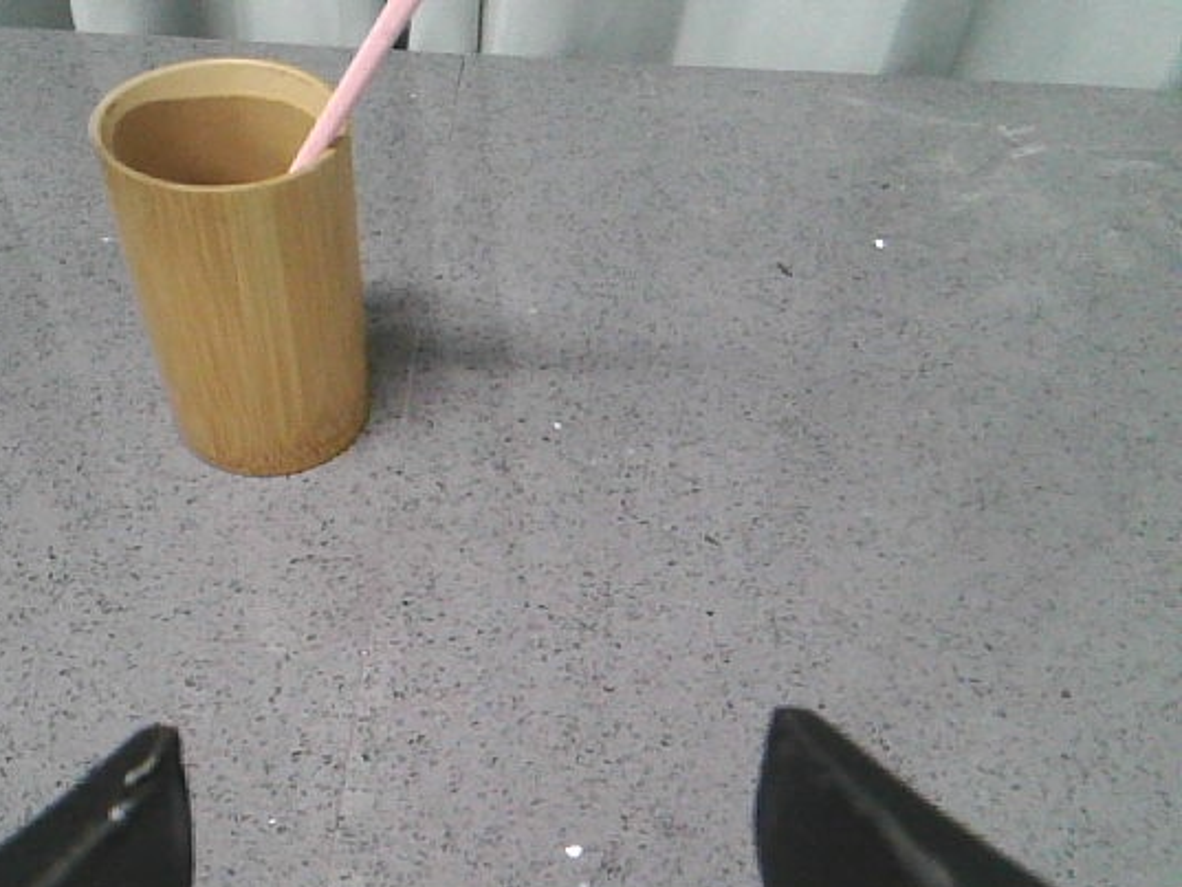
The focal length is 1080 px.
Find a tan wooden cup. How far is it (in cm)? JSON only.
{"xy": [241, 247], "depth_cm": 33.7}
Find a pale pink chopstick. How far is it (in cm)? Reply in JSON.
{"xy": [377, 53], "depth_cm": 30.8}
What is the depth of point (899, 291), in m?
0.505
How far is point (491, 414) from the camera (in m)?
0.447
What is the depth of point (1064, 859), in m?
0.328
